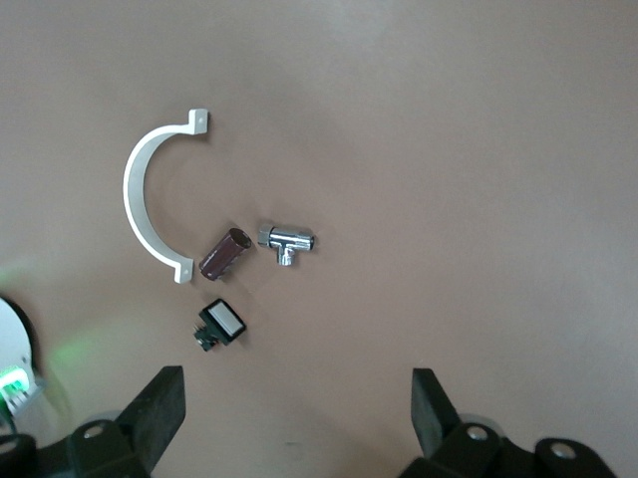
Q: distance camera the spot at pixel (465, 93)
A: Estimated at 34.5 centimetres.
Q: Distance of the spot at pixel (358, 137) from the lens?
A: 38.0 centimetres.
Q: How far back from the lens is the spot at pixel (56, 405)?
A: About 59.8 centimetres from the camera.
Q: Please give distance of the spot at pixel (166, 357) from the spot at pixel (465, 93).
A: I'd say 47.0 centimetres.
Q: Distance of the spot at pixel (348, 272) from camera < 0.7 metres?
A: Yep.
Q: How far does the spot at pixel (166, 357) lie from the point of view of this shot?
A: I'd estimate 51.0 centimetres.
